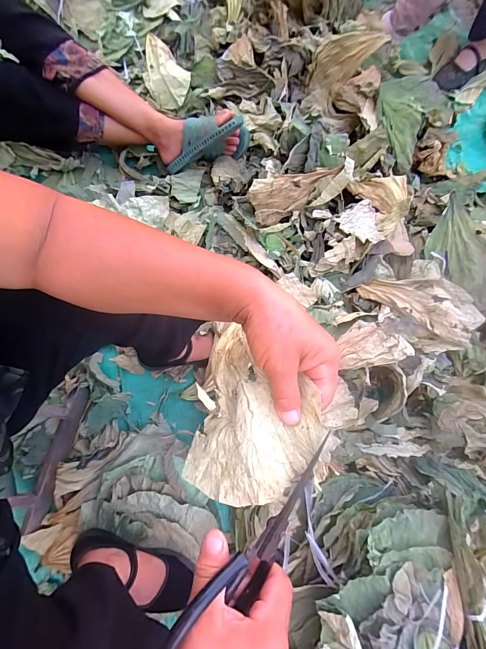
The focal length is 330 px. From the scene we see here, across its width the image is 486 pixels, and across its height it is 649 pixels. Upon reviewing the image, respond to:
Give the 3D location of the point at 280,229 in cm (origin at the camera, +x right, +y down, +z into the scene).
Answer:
(8.8, -22.1, 76.5)

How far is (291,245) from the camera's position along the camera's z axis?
2.464ft

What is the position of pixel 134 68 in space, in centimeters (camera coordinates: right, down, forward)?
(-32.4, -76.1, 97.8)

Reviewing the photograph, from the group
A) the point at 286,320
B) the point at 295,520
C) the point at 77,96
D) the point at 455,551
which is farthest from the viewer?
the point at 77,96

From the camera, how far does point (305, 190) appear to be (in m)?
0.743

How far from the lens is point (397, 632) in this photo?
0.436m

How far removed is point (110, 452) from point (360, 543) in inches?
18.05

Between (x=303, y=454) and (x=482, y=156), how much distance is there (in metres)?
1.177

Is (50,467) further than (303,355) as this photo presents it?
Yes

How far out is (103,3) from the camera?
3.351 feet

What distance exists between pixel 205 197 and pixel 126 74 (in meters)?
0.503

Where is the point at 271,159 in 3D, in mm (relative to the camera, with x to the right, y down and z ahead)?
(69, -397, 792)

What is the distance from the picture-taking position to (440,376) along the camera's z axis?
23.61 inches

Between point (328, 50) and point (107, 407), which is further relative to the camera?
point (328, 50)

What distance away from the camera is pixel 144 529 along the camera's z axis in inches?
24.03

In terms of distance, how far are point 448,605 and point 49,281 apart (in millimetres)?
659

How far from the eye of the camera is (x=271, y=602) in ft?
0.776

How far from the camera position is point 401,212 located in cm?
68.5

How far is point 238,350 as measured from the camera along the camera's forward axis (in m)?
0.327

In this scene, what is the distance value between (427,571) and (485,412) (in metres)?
0.297

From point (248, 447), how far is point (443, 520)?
0.423m

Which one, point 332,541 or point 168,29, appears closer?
point 332,541

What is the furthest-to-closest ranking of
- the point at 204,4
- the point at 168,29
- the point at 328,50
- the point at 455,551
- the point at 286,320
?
the point at 204,4 → the point at 168,29 → the point at 328,50 → the point at 455,551 → the point at 286,320
